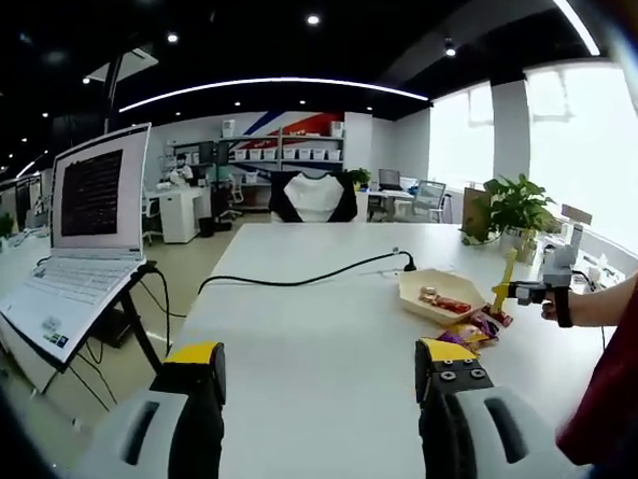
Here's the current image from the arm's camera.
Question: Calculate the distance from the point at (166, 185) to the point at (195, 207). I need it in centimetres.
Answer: 68

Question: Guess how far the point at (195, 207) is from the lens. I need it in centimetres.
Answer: 320

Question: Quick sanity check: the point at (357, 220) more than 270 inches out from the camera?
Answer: nope

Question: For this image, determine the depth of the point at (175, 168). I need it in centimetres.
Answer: 373

